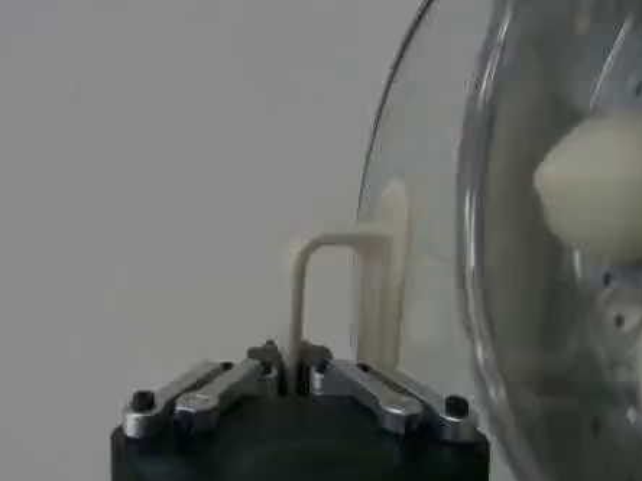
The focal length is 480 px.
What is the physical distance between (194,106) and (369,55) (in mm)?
177

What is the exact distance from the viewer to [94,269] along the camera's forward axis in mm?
482

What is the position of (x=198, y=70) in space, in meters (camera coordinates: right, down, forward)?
(-0.119, -0.165, 0.448)

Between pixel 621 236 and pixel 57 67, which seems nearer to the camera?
pixel 621 236

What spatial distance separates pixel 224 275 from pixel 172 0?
275 mm

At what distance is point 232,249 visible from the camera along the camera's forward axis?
498 mm

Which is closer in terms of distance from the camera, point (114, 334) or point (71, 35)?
point (71, 35)

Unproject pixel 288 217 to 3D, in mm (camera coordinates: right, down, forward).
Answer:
(-35, -24, 499)

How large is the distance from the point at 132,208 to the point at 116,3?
0.20 m

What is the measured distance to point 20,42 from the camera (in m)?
0.42

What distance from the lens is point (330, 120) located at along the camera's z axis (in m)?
0.48

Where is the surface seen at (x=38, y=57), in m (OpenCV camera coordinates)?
(-0.274, -0.179, 0.428)

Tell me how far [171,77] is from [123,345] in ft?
0.95

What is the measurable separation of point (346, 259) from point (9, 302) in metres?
0.37

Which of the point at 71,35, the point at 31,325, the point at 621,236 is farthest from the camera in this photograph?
the point at 31,325

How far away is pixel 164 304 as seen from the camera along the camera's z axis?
0.50m

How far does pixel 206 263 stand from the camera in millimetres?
498

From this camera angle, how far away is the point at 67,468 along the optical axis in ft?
1.72

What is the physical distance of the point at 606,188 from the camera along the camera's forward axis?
9.47 inches

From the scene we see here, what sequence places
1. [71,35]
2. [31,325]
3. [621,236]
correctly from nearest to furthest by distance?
[621,236]
[71,35]
[31,325]

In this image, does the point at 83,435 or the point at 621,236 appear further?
the point at 83,435

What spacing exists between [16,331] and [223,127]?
318 millimetres

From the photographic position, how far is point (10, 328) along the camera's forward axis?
0.48 metres
